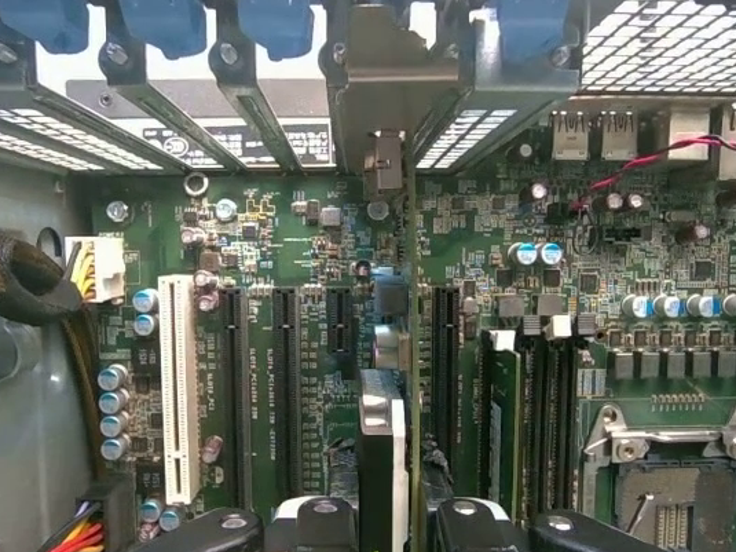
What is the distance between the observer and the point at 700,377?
0.217m

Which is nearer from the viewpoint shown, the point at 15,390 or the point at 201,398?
the point at 15,390

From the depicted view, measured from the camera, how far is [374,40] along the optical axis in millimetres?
100

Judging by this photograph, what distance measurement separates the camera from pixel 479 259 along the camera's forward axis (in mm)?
213

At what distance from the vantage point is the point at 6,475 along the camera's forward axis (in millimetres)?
163

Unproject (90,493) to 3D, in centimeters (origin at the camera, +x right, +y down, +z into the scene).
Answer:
(-10.2, 8.0, 19.2)

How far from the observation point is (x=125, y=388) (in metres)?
0.208

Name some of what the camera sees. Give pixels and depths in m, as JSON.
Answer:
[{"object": "gpu", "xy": [385, 471], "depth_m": 0.120}, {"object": "motherboard", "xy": [275, 237], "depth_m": 0.210}]

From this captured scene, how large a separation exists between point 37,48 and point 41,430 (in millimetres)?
136

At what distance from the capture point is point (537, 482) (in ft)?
0.701

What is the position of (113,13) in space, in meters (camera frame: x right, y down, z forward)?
(-0.045, -0.046, 0.095)

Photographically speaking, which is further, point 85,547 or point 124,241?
point 124,241

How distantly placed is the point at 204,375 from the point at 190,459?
32mm

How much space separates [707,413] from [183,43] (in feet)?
0.759

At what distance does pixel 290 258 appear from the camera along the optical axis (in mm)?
210

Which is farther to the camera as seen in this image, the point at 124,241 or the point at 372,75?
the point at 124,241

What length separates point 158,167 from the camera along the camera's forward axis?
0.192 m

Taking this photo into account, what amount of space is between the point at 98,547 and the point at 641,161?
22.7 cm
